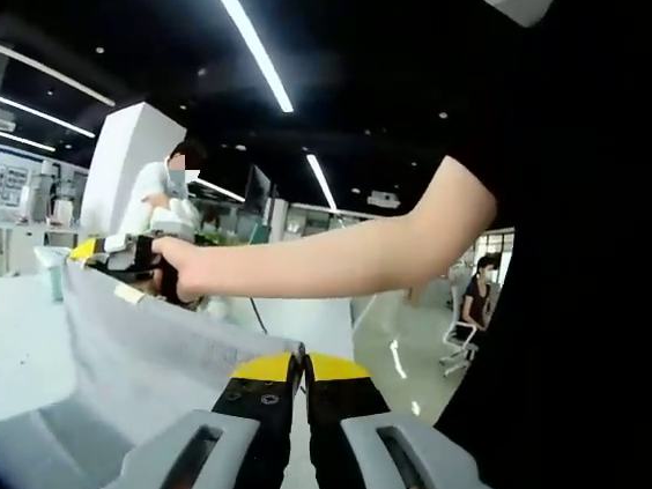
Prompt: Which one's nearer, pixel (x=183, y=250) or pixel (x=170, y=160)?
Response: Pixel (x=183, y=250).

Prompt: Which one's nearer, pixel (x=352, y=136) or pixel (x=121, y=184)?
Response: Pixel (x=121, y=184).

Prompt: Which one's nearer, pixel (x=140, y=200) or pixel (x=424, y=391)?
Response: Pixel (x=140, y=200).

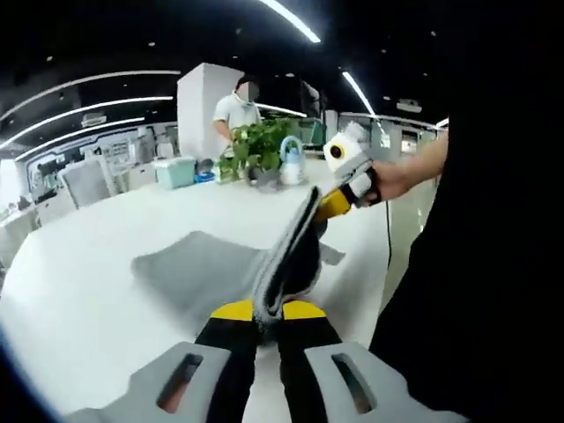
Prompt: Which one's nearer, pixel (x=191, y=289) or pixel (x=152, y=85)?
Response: Pixel (x=191, y=289).

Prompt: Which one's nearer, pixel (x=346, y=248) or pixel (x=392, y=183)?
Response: Pixel (x=392, y=183).

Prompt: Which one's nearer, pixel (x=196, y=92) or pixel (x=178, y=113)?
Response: Pixel (x=196, y=92).

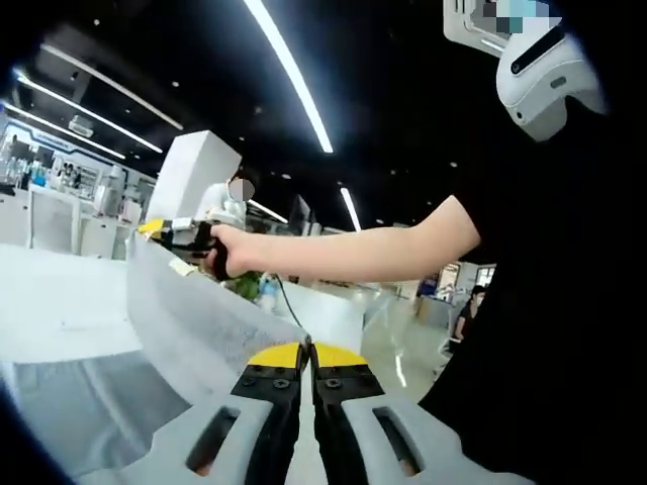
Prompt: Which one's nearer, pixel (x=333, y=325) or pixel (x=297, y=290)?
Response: Pixel (x=333, y=325).

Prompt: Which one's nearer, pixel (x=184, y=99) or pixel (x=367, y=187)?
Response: Pixel (x=184, y=99).

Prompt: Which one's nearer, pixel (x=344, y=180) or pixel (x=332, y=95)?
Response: Pixel (x=332, y=95).

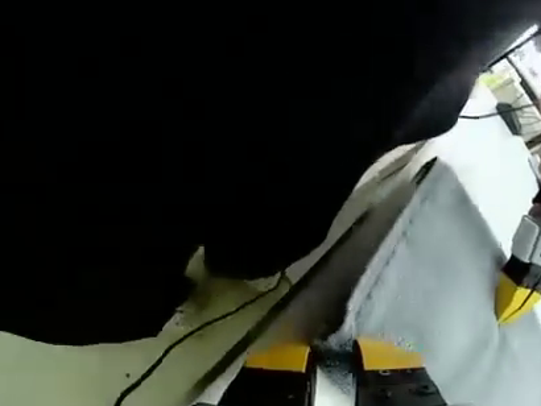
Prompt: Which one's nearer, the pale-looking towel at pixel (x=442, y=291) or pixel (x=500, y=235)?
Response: The pale-looking towel at pixel (x=442, y=291).

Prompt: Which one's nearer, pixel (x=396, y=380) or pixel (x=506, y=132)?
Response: Pixel (x=396, y=380).

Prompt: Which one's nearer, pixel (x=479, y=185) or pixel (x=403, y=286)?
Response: Pixel (x=403, y=286).

